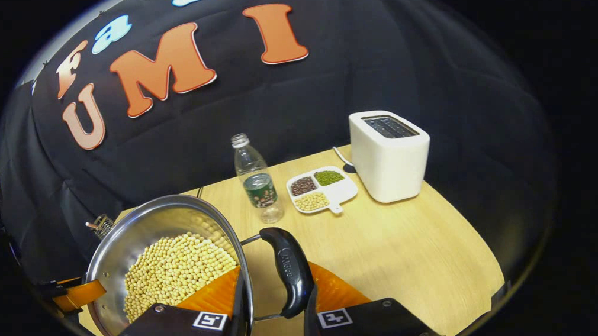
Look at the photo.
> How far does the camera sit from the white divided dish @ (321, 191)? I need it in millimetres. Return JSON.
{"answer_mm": 431}
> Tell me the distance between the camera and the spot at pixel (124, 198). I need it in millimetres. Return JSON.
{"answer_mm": 553}
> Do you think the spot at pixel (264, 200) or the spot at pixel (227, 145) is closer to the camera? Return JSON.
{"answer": "spot at pixel (264, 200)"}
